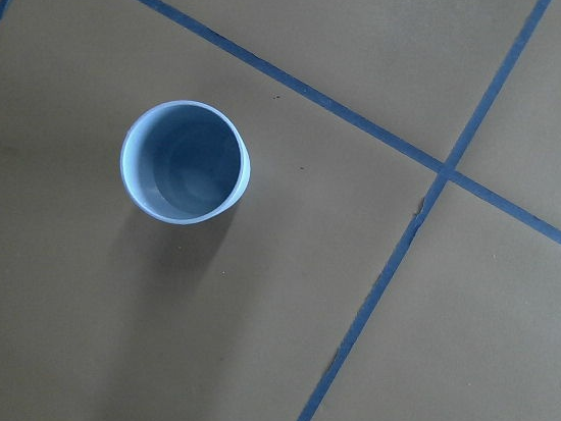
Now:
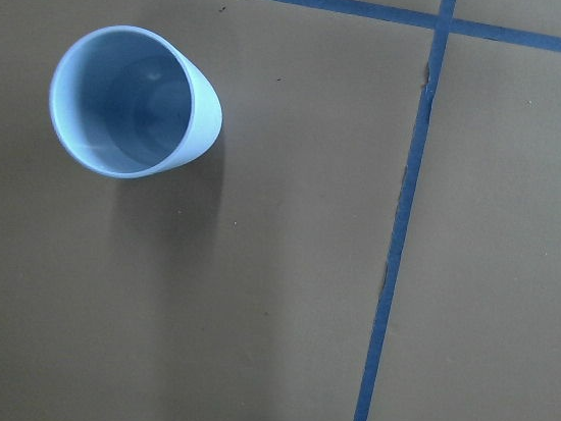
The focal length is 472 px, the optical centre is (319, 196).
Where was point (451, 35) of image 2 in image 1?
[449, 182]
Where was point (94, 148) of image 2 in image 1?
[140, 183]
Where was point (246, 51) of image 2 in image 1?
[283, 136]
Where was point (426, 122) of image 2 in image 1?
[408, 244]
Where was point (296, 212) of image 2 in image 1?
[277, 281]
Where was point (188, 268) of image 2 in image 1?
[168, 297]
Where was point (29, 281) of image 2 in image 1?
[23, 262]
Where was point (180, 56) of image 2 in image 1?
[240, 142]
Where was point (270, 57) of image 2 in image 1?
[301, 148]
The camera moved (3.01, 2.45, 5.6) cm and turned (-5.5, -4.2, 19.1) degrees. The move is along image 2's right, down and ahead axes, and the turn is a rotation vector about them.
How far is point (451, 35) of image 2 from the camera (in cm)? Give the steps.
In image 1: (449, 182)
Lens distortion: small
Without the rotation = (449, 182) rotated by (5.5, 4.2, -19.1) degrees = (468, 87)
Disparity in y = 87 - 35 = 52 px
Pixels from centre = 87 - 196 = -109 px
Depth = (focal length * move down - pixels from centre * move ahead) / disparity = (472 * 2.45 - (-109) * 5.6) / 52 = (1156.4 - (-610.4)) / 52 = 1766.8 / 52 = 34.0 cm
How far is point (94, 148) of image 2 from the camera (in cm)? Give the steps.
In image 1: (140, 183)
Lens distortion: small
Without the rotation = (140, 183) rotated by (5.5, 4.2, -19.1) degrees = (176, 192)
Disparity in x = 176 - 94 = 82 px
Pixels from centre = 176 - 319 = -143 px
Depth = (focal length * move right - pixels from centre * move ahead) / disparity = (472 * 3.01 - (-143) * 5.6) / 82 = (1420.72 - (-800.8)) / 82 = 2221.52 / 82 = 27.1 cm
